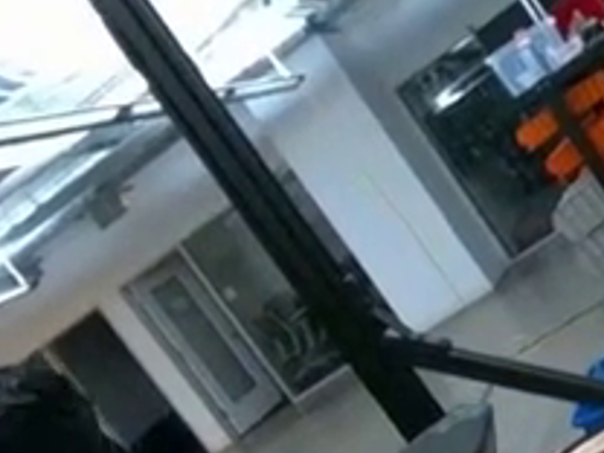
Going by depth from the camera, is pixel (405, 178) the nearer one relative to pixel (428, 396)?
A: No
B: Yes
A
Report the depth value at pixel (256, 271).
A: 18ft
B: 9ft
A
Checking: how far is pixel (114, 169) from my camera right now?
A: 18ft
B: 27ft
C: 13ft
D: 9ft
A
For this image, determine the depth of pixel (370, 1).
A: 30ft
B: 18ft
B
Depth to pixel (132, 184), please.
A: 18ft
B: 9ft
A
How far is pixel (370, 219) from me, looking through this camera?
A: 33ft
B: 18ft
B
